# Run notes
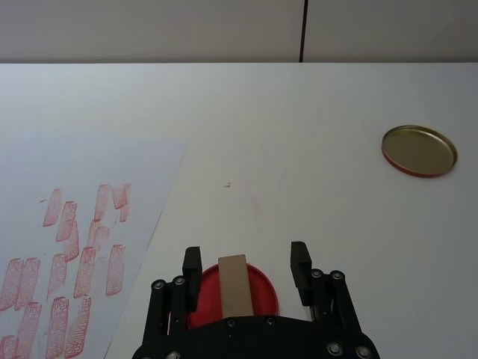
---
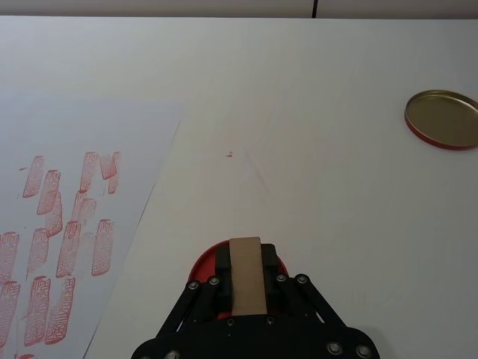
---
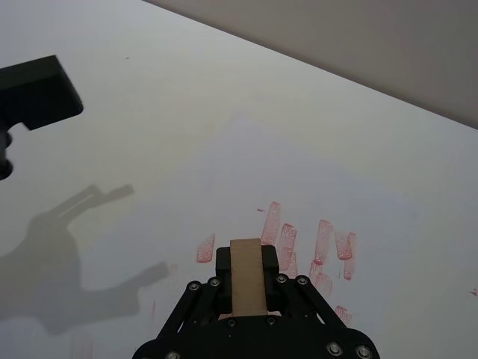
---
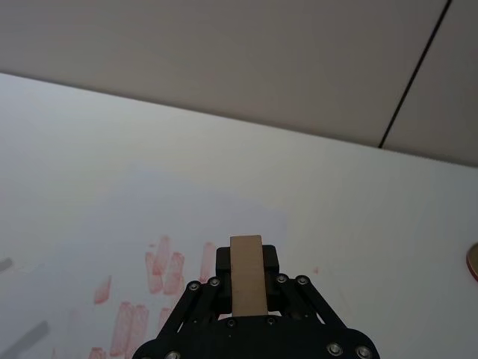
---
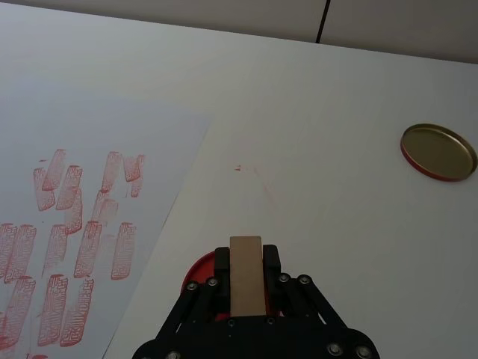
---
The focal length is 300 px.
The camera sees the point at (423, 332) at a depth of 19.4cm.
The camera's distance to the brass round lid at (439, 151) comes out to 28.5cm.
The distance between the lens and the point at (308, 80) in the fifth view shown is 33.5cm.
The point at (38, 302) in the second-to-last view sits 25.9cm from the camera.
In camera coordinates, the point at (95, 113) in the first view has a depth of 36.8cm.
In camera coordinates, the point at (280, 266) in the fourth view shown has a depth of 29.4cm.
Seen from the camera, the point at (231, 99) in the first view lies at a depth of 36.3cm.
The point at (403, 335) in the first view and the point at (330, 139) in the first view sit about 19.0cm from each other.
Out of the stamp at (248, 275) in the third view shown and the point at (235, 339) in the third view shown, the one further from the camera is the stamp at (248, 275) in the third view shown.
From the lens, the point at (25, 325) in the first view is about 21.6cm away.
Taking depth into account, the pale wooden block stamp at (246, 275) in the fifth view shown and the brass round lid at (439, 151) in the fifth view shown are 24.4cm apart.
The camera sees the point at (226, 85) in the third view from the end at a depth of 37.1cm.
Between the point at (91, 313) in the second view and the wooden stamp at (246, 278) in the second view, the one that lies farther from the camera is the point at (91, 313) in the second view.
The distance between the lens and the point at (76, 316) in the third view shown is 20.5cm.
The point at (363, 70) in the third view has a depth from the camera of 38.3cm.
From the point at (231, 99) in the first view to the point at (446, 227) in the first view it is 25.8cm.
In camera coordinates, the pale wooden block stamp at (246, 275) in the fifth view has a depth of 15.5cm.
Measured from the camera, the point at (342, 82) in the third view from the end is 38.5cm away.
